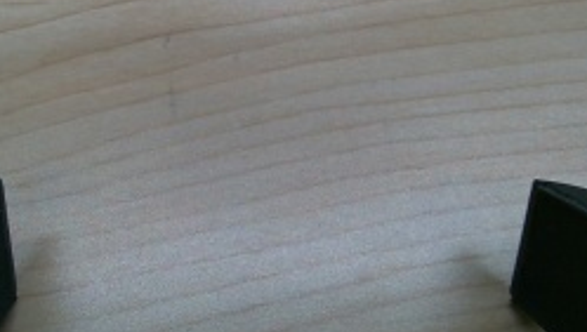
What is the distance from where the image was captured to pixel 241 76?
11.8 cm

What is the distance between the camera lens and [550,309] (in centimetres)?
8.5

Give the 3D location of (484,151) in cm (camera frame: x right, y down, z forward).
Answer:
(4.0, -0.3, 11.7)

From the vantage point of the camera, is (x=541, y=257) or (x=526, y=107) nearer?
(x=541, y=257)

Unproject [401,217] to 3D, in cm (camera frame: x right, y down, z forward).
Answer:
(2.1, 1.0, 10.7)

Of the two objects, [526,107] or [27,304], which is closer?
[27,304]

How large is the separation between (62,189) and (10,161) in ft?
0.044

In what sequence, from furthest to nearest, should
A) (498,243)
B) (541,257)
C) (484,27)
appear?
(484,27), (498,243), (541,257)

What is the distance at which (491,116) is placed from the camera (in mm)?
121

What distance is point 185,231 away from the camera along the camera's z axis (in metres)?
0.099

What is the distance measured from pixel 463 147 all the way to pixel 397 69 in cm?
2.3

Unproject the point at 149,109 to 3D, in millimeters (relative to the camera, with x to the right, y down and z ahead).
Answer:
(-32, -13, 110)

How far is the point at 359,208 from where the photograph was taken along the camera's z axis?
0.107 meters

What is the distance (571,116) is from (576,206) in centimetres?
5.3

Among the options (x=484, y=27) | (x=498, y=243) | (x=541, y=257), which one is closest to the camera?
(x=541, y=257)

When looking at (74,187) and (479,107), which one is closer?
(74,187)

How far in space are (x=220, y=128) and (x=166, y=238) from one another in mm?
27

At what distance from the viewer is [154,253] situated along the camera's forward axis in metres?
0.096

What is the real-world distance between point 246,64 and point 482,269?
0.066m

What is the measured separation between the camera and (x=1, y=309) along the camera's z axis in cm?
8.2

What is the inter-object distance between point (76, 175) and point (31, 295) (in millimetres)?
26

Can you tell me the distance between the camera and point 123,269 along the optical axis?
0.308ft

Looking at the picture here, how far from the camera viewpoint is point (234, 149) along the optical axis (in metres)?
0.109
